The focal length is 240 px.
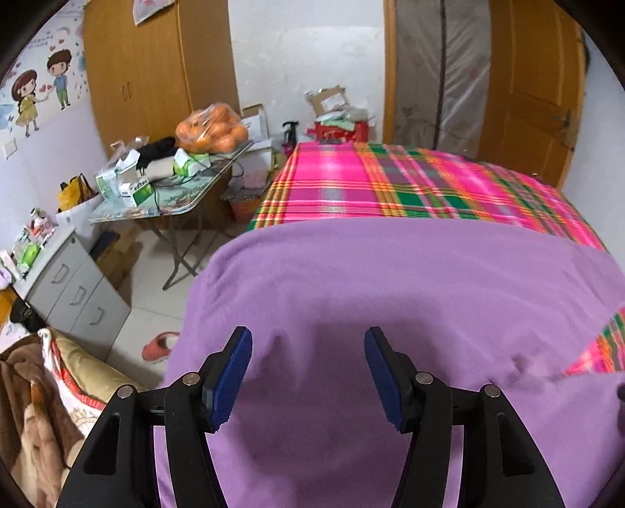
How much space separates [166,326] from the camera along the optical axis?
3.134 ft

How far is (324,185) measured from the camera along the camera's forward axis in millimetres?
324

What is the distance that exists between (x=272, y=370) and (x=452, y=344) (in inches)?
4.95

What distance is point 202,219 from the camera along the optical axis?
1.31 meters

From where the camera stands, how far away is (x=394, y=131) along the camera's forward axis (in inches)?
58.28

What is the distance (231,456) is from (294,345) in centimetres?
8.5

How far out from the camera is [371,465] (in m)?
0.10

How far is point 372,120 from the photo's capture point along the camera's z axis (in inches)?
47.35

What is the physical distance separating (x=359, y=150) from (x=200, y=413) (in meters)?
0.48

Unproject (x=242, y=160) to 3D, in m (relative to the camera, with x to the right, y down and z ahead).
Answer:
(-0.414, -0.656, 1.321)

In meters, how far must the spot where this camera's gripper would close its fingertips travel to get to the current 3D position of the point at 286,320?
0.04

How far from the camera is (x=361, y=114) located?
110.4 cm

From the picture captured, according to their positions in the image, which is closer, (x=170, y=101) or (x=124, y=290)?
(x=170, y=101)

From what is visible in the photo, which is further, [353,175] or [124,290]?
[124,290]

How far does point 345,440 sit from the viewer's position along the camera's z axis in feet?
0.36

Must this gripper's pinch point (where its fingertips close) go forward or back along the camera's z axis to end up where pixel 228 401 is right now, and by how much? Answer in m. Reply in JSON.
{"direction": "back", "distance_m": 0.056}

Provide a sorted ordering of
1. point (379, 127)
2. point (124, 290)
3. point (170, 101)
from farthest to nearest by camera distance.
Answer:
point (379, 127), point (124, 290), point (170, 101)

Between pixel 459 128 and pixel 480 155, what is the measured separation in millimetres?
266

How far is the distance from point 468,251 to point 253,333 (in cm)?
21.7

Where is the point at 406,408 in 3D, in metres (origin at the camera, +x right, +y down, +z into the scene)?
(0.031, 0.045, 0.064)

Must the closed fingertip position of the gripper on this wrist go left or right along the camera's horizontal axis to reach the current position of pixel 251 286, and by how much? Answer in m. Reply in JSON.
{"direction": "left", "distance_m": 0.046}

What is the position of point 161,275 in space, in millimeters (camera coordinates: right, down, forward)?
(-851, 40, 1184)

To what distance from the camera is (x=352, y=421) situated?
0.385 feet

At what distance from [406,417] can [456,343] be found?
11.1cm

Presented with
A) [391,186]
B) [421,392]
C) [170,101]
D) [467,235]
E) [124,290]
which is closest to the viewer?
[421,392]

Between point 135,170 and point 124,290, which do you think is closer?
point 135,170

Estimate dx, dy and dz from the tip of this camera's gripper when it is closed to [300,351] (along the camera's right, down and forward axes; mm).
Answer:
(-6, 19, 20)
